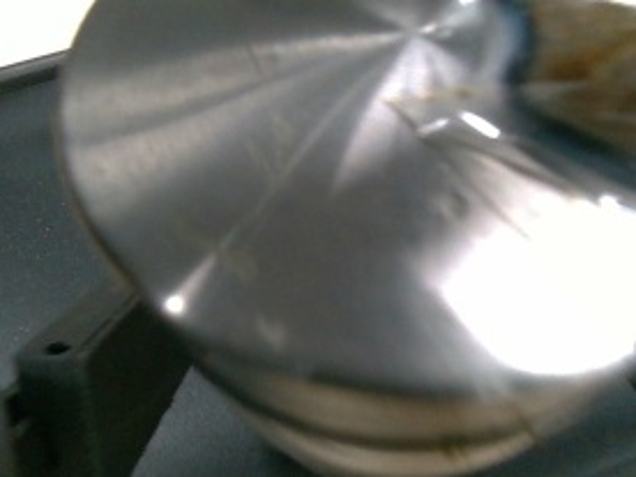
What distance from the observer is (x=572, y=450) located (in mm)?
112

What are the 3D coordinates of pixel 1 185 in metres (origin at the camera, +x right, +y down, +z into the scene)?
(-0.105, -0.018, 0.171)

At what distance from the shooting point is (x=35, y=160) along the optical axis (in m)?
0.17

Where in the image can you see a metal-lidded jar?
(411,194)

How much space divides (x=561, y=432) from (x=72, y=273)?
140 millimetres

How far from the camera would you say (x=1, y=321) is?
5.74 inches

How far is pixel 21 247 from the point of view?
0.16 meters

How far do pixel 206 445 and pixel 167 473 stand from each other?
0.036 ft

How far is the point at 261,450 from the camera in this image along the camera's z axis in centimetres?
12.2

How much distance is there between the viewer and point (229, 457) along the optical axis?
0.12 metres

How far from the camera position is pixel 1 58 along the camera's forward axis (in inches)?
7.80

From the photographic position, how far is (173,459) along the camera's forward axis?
12.3cm

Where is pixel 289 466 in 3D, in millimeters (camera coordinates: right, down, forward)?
(-7, 54, 119)
